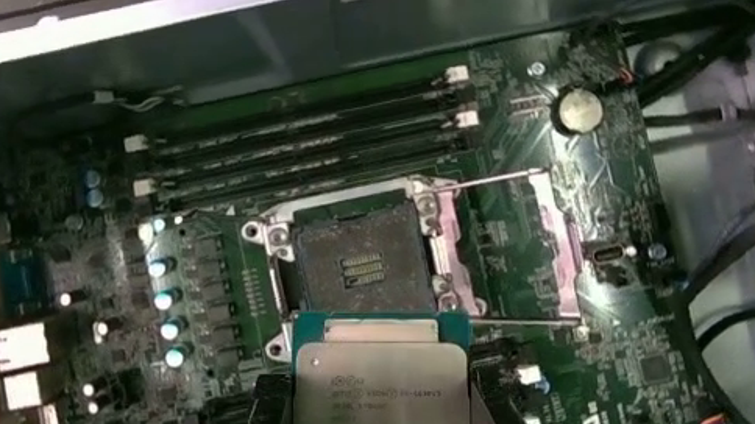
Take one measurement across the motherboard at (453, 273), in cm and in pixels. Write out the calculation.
True size ≈ 28.1 cm
Opposite edges: (73, 336), (669, 238)
Size in pixels = √((669 − 73)² + (336 − 238)²) = 604 px
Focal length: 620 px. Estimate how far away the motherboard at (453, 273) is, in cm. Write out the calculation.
Distance from the camera = focal length × true size ÷ size in pixels = 620 × 28.1 ÷ 604 = 28.8 cm
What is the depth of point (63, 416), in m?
0.275
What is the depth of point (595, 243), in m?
0.286
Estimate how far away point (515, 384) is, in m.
0.268
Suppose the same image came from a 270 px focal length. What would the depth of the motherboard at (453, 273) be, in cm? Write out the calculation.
Distance from the camera = focal length × true size ÷ size in pixels = 270 × 28.1 ÷ 604 = 12.6 cm
